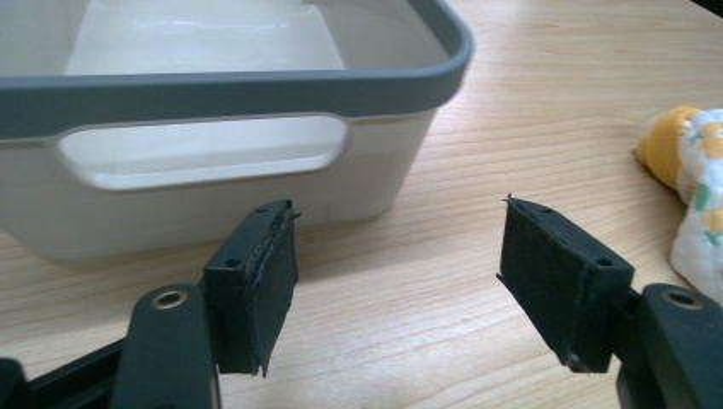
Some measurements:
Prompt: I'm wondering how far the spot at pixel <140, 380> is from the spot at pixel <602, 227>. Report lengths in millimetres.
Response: about 236 mm

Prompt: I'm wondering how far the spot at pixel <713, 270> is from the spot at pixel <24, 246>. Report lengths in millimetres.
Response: about 304 mm

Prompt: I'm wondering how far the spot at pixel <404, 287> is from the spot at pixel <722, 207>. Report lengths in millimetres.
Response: about 164 mm

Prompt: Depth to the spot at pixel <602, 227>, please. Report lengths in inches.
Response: about 8.4 in

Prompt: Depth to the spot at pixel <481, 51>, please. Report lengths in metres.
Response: about 0.328 m

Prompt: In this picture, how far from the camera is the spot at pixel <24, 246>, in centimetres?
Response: about 13.7 cm

